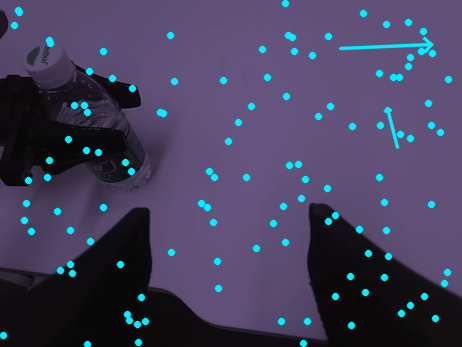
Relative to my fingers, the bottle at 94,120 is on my left.
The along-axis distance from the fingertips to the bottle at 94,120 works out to 21.6 centimeters.
